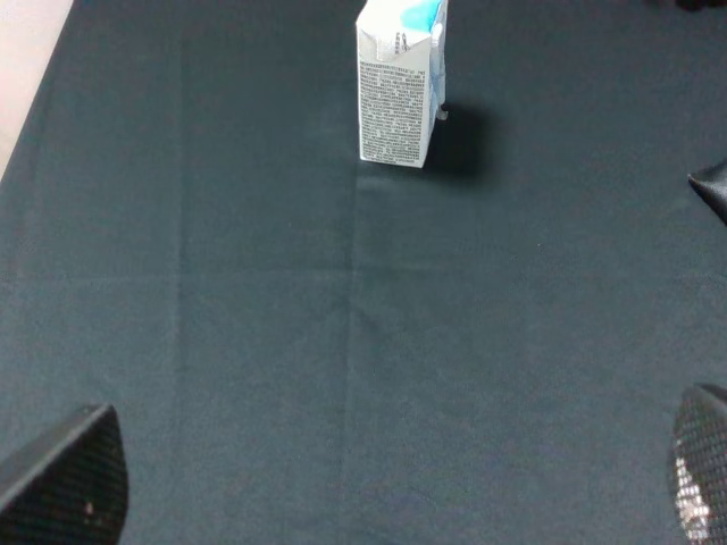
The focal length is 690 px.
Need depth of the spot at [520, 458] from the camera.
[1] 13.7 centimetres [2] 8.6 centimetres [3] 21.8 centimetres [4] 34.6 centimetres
4
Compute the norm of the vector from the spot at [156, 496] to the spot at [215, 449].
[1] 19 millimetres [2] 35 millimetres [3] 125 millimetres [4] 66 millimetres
2
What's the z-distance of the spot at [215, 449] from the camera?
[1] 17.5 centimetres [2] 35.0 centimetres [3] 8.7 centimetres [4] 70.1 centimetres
2
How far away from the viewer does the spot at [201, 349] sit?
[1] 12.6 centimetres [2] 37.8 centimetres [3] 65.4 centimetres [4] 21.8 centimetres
2
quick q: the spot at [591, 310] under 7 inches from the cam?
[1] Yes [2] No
2
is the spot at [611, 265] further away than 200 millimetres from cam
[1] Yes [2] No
1
